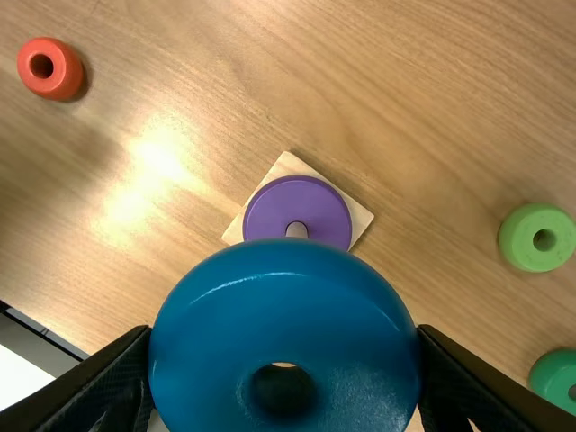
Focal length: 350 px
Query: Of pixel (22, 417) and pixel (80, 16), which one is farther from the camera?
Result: The farther one is pixel (80, 16).
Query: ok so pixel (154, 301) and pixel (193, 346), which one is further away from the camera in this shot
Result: The farther one is pixel (154, 301).
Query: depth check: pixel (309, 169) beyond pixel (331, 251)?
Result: yes
